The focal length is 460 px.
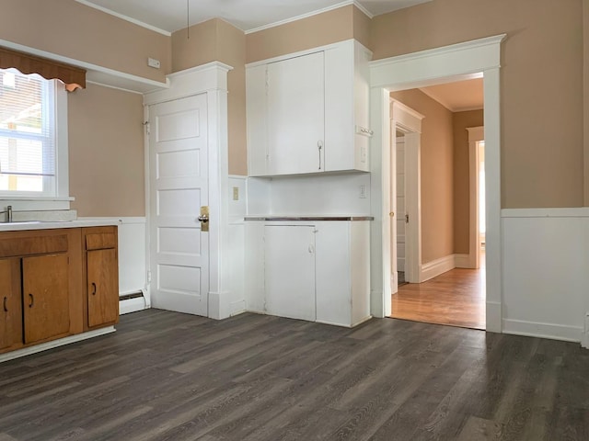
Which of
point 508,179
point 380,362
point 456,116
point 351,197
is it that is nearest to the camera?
point 380,362

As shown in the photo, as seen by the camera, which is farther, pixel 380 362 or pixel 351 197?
pixel 351 197

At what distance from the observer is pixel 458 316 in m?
4.08

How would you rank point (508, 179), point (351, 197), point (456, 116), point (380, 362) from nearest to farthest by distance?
point (380, 362) → point (508, 179) → point (351, 197) → point (456, 116)

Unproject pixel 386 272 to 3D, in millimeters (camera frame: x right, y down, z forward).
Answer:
(810, 460, 4105)

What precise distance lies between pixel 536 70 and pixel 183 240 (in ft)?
10.7

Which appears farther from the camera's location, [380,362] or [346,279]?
[346,279]

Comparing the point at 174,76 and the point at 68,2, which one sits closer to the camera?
the point at 68,2

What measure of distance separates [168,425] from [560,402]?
1.87 metres

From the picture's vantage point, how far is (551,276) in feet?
11.1

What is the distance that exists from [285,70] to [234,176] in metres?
1.07

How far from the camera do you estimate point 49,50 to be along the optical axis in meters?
3.54

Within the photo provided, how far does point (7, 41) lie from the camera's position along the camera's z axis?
328 centimetres

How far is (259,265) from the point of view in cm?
429

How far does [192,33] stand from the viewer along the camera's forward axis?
4.30 m

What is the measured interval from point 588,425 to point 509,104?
2326 millimetres

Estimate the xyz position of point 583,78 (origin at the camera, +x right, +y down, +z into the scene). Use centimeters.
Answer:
(199, -98, 320)

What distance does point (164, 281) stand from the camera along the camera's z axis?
455 centimetres

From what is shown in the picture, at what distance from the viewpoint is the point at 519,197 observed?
11.4 feet

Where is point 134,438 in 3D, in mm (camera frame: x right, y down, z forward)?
(-673, 922, 1958)

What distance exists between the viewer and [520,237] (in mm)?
3475

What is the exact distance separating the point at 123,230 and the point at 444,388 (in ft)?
10.6

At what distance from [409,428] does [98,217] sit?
3279 millimetres
